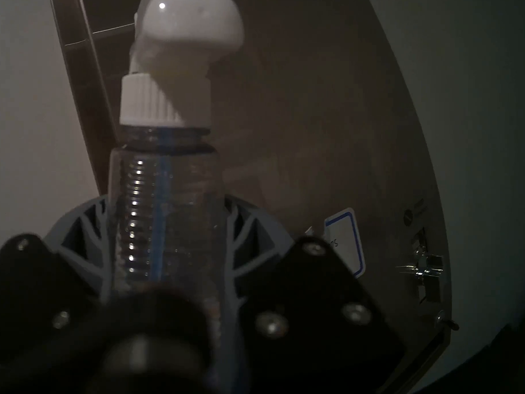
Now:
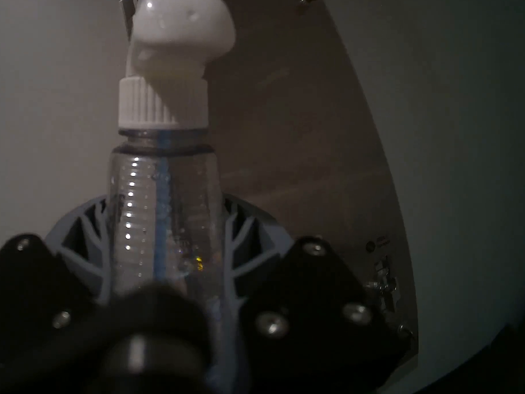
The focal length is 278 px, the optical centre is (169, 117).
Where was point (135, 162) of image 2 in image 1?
moved
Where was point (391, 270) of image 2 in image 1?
[428, 246]
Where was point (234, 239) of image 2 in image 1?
on the gripper
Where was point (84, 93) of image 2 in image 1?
out of view
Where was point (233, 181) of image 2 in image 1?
[215, 124]
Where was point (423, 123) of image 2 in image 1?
[422, 66]
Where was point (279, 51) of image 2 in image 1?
out of view
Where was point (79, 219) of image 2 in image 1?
on the gripper
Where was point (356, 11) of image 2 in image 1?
out of view
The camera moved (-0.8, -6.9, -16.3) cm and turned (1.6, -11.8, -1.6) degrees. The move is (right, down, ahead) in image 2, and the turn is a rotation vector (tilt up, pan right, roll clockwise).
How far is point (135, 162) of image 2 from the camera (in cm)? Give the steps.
Match in image 1: it moved, so can't triangulate
Depth by eye ≈ 9.6 cm
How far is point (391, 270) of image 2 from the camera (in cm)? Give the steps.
Match in image 1: (428, 246)
Lens distortion: too large to triangulate
Depth by eye ≈ 33.1 cm
